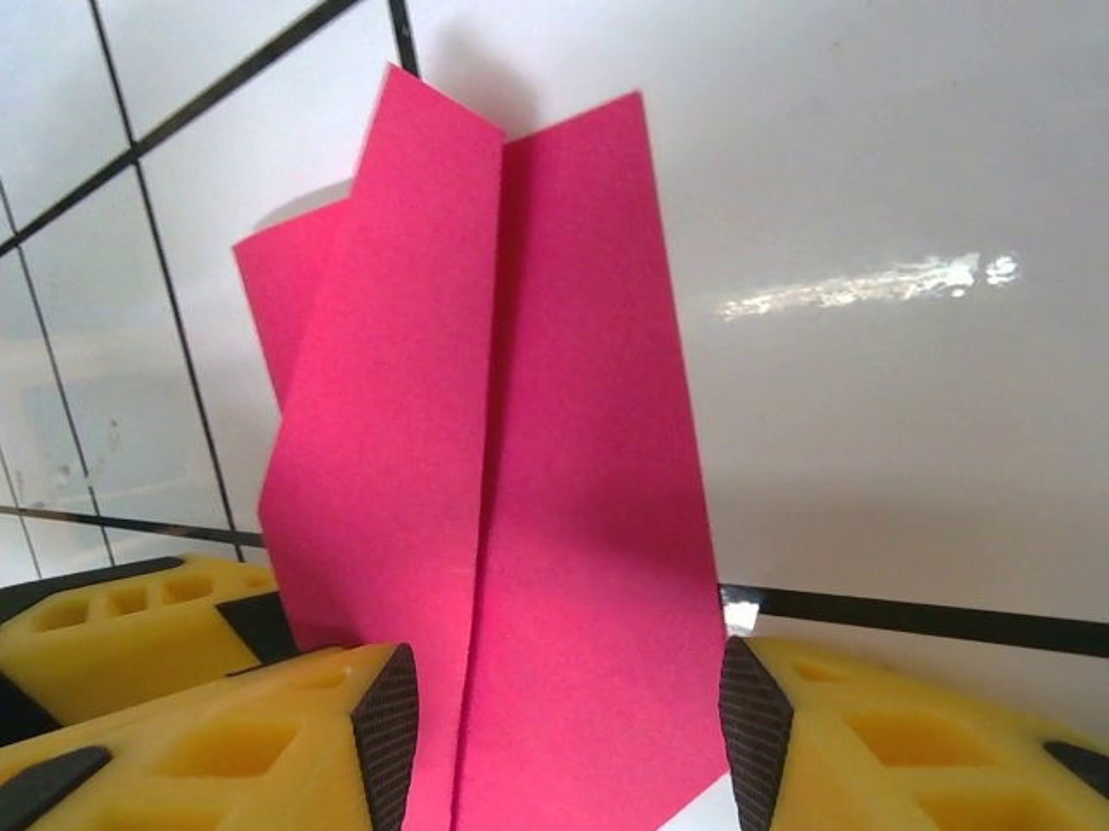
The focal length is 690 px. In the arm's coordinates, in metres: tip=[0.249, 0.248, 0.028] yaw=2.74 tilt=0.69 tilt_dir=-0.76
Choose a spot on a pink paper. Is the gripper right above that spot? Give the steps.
Pink paper: pixel (371, 494)
Where the gripper would land: (632, 625)
Offset right in the picture ≈ -0.047 m
Offset up in the picture ≈ 0.015 m
Picture right, in the arm's axes = (cos(yaw), sin(yaw)) = (cos(2.74), sin(2.74)) = (-0.920, 0.391)
Picture up, in the arm's axes = (-sin(yaw), cos(yaw)) = (-0.391, -0.920)
Move = offset right × picture right + offset up × picture up = -0.047 × (-0.920, 0.391) + 0.015 × (-0.391, -0.920) = (0.037, -0.032) m
Target = tip + move = (0.249, 0.248) + (0.037, -0.032) = (0.286, 0.216) m
Length of the move = √(0.037² + (-0.032)²) = 0.049 m
Lined up (within 0.02 m)? 0.049 ≥ 0.02, so no
